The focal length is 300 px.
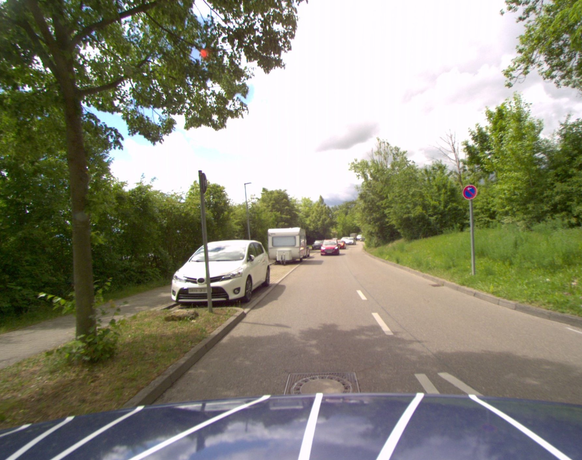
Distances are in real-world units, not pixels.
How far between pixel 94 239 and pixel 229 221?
314 inches

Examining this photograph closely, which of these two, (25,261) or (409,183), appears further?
(409,183)

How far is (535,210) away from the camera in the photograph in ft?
39.2

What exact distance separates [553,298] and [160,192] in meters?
14.2

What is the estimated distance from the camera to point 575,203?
36.1 ft

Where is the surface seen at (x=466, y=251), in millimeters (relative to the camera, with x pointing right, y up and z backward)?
(7297, -895, -11600)

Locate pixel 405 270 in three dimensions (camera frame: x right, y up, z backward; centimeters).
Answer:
(562, -196, -1387)

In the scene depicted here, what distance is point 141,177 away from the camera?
11650 millimetres

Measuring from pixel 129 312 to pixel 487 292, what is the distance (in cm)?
900

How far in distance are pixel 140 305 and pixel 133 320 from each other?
1.94 meters

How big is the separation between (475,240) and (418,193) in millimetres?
11034

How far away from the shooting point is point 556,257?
27.6 feet

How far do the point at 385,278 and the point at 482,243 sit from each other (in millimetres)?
4210

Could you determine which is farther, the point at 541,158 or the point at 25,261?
the point at 541,158

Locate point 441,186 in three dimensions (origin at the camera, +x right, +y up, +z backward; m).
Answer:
(11.27, 3.19, -21.30)

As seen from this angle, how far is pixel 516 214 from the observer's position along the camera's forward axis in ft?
48.8

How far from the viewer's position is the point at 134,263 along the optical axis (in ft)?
38.0

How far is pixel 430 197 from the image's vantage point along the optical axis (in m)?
21.4

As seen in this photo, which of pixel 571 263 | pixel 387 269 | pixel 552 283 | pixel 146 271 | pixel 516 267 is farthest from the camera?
pixel 387 269

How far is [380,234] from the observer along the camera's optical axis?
31.2 metres

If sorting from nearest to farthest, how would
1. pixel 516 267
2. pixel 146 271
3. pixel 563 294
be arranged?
pixel 563 294 → pixel 516 267 → pixel 146 271

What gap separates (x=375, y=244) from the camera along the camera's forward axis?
32660 millimetres

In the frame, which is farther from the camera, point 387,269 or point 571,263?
point 387,269
